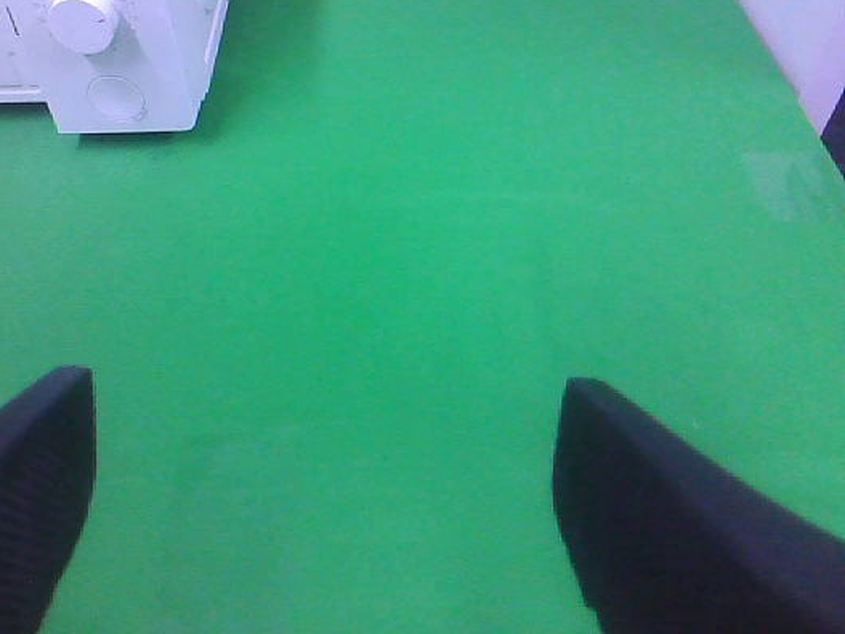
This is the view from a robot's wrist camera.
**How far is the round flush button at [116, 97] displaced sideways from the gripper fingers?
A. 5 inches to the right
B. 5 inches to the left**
B

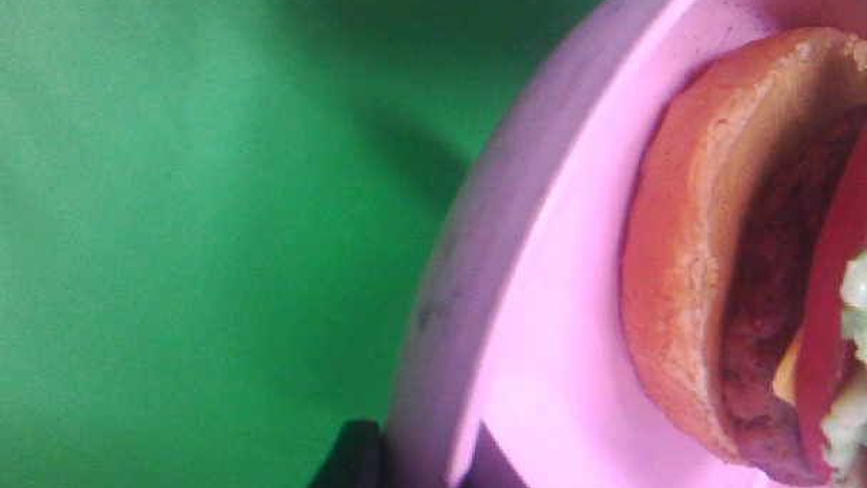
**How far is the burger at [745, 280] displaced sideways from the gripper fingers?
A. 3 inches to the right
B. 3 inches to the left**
A

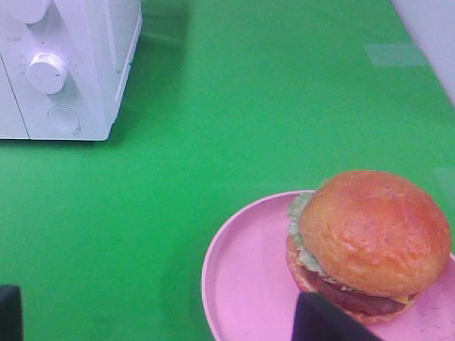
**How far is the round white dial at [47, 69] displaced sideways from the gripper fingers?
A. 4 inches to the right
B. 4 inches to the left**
B

